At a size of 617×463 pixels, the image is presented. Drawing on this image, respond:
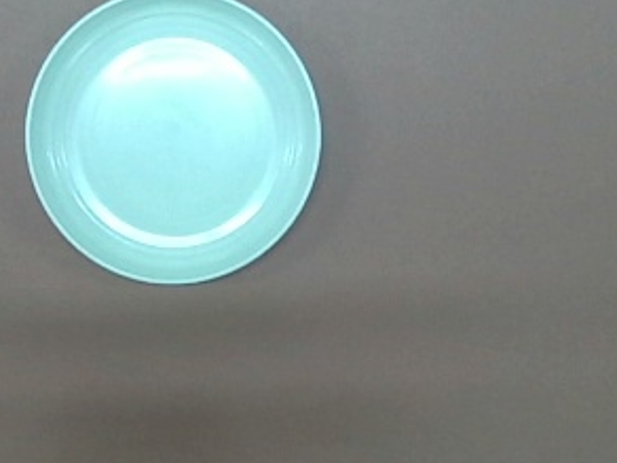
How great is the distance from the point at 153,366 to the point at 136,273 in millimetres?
75

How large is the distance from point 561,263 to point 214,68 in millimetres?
276

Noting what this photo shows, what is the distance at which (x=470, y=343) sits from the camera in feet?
1.972

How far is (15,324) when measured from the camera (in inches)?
22.29

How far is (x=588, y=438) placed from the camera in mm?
618

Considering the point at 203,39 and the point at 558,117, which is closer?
the point at 203,39

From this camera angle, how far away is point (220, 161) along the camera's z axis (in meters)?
0.561

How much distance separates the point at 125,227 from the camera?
558 mm

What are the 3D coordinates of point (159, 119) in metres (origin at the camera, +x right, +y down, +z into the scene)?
(-0.103, -0.077, 0.554)

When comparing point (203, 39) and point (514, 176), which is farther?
point (514, 176)

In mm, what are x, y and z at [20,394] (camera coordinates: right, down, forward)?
(-210, 119, 572)

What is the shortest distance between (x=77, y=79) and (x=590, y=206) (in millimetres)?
363

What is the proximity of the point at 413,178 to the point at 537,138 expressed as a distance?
0.088 meters

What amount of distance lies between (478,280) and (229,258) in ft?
0.578

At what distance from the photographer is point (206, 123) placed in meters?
0.557

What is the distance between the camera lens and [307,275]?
0.584m

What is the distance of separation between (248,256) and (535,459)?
0.257m

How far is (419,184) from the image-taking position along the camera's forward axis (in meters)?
0.584

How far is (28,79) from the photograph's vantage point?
54.7 centimetres

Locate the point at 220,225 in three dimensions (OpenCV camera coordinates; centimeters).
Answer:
(-6.2, -0.4, 56.4)

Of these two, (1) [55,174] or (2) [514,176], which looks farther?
(2) [514,176]
